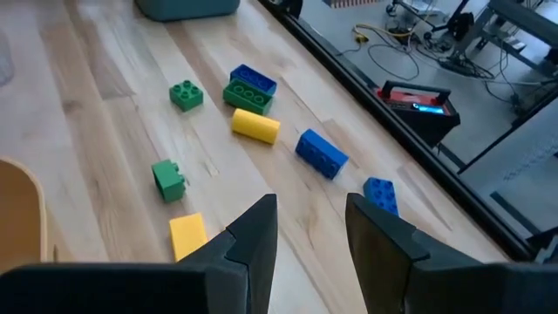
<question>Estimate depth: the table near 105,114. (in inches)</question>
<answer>about 14 in</answer>
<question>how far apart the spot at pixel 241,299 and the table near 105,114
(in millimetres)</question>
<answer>about 374 mm</answer>
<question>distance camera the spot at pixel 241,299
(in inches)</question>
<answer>about 2 in</answer>
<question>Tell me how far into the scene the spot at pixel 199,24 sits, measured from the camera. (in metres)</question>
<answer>about 0.52 m</answer>
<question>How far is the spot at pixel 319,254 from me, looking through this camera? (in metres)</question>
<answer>about 0.30 m</answer>
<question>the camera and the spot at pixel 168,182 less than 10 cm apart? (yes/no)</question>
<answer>no</answer>
